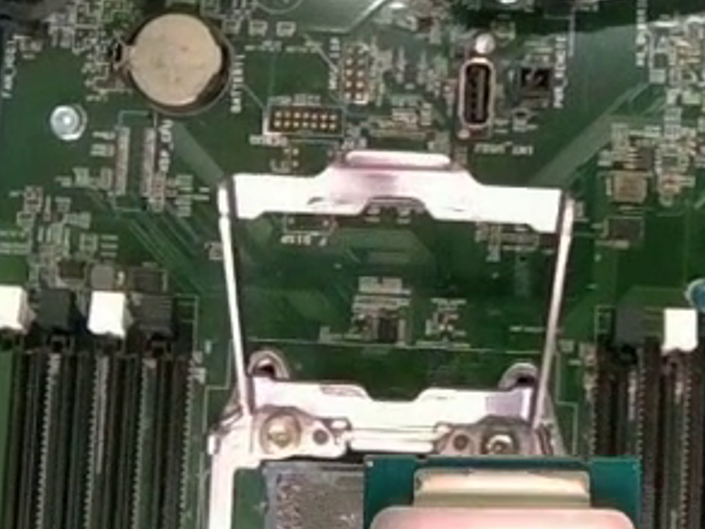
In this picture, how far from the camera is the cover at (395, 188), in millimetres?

207

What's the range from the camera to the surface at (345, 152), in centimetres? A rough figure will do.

21

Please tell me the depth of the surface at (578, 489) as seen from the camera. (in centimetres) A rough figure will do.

15

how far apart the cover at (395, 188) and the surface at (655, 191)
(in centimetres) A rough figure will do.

6

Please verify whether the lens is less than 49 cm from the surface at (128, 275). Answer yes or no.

yes

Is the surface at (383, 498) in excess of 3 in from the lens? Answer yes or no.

yes

